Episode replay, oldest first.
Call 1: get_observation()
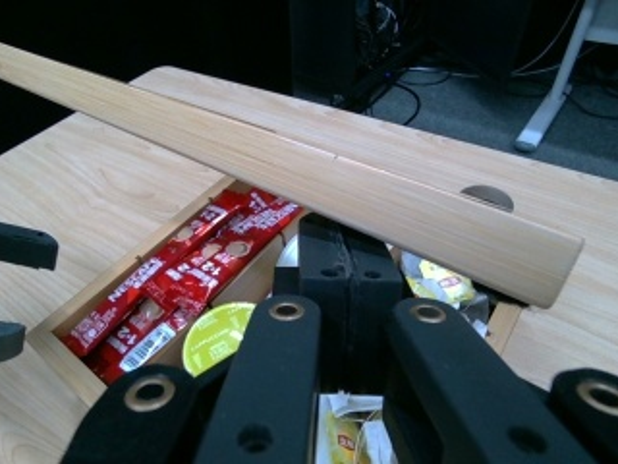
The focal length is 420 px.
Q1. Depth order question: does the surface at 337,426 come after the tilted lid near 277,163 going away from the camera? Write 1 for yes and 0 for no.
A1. 1

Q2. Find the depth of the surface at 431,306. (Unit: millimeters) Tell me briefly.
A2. Roughly 75 millimetres.

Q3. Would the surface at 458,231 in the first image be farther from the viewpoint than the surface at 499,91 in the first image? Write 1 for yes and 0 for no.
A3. 0

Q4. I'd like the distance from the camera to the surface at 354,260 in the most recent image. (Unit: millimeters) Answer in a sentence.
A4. The surface at 354,260 in the most recent image sits about 86 millimetres away.

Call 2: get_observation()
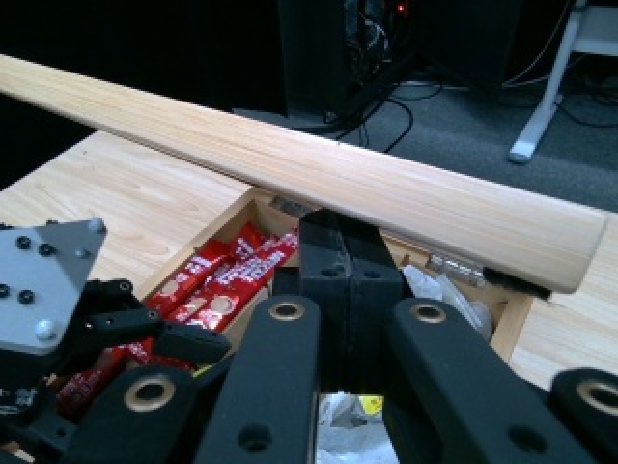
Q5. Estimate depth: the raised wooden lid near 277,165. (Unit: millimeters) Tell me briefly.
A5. Around 93 millimetres.

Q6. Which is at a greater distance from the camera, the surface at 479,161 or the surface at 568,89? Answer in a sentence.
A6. The surface at 568,89 sits farther back.

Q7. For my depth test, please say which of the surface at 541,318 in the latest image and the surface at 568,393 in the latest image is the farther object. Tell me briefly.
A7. the surface at 541,318 in the latest image

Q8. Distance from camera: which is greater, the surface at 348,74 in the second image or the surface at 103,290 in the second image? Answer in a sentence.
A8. The surface at 348,74 in the second image sits farther back.

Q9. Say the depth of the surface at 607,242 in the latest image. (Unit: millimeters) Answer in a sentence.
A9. The surface at 607,242 in the latest image sits about 371 millimetres away.

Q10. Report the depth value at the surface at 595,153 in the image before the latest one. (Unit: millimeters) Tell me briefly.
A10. Roughly 1400 millimetres from the viewpoint.

